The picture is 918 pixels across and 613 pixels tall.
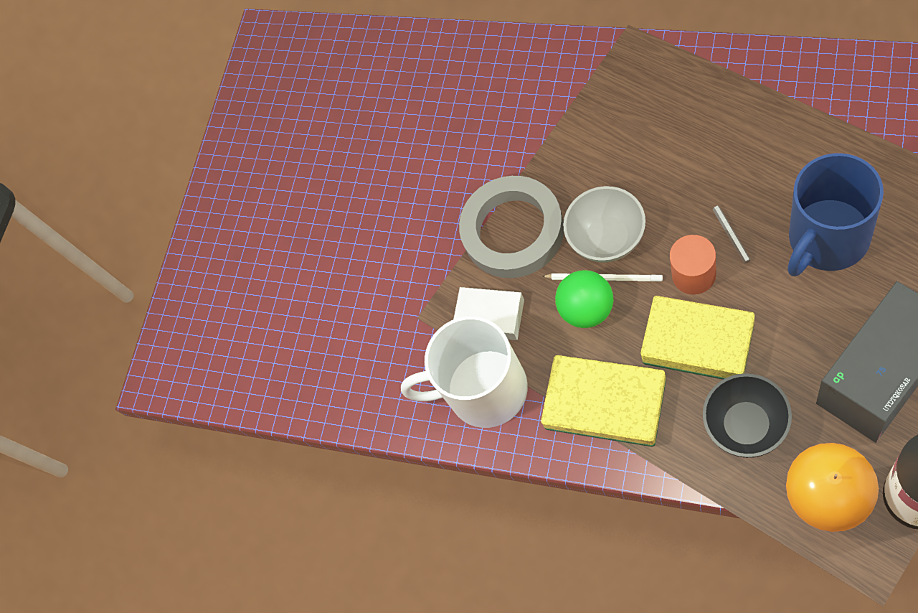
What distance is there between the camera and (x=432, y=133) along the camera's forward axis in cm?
132.6

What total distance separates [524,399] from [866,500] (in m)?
0.35

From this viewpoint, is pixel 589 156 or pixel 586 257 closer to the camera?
pixel 586 257

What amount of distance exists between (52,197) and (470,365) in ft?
5.32

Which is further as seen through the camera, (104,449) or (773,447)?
(104,449)

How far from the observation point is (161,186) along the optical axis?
245.0 cm

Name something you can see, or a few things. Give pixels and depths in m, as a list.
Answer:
- bowl (604, 224): 1.228 m
- box (492, 308): 1.201 m

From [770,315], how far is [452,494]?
3.325 feet

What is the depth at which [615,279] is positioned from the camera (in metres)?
1.20

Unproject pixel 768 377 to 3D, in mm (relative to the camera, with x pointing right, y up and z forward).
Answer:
(311, -72, 1131)

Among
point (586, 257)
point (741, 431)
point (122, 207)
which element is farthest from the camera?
point (122, 207)

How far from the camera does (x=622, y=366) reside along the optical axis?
1.14 m

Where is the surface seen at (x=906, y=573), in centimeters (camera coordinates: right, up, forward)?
(73.0, -43.6, 183.7)

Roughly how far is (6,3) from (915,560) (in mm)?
2366

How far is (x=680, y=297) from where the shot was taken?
1183 mm

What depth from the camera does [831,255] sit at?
1.12 metres

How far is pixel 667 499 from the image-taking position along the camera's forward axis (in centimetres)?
111.1

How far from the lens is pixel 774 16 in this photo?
2.27 metres
